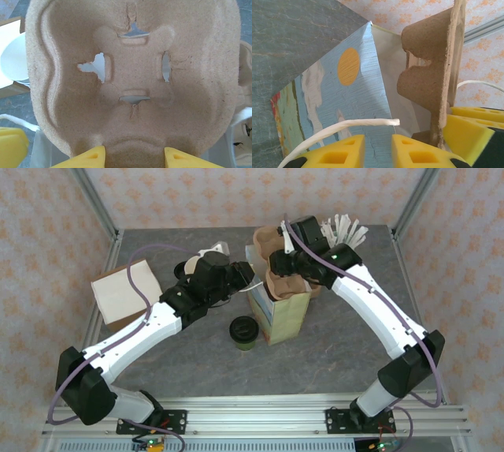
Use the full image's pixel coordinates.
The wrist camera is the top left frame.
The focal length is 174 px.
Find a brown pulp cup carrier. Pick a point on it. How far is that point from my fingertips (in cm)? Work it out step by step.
Where the fingertips would meet: pixel (137, 156), depth ≈ 9.3 cm
Brown pulp cup carrier: pixel (135, 74), depth ≈ 11.9 cm
Ahead = object depth − fingertip depth = 11.9 − 9.3 = 2.6 cm
Right of the fingertips ≈ -0.1 cm
Down from the fingertips ≈ -4.6 cm
Distance = √(ahead² + right² + down²) = √(2.6² + (-0.1)² + (-4.6)²) = 5.3 cm
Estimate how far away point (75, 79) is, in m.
0.098
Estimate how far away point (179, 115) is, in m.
0.103
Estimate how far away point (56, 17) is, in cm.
8.5
